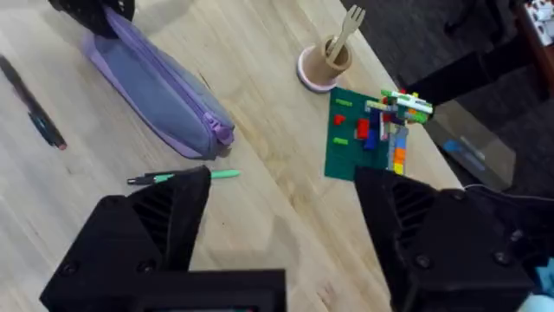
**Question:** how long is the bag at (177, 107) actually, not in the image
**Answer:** 0.193 m.

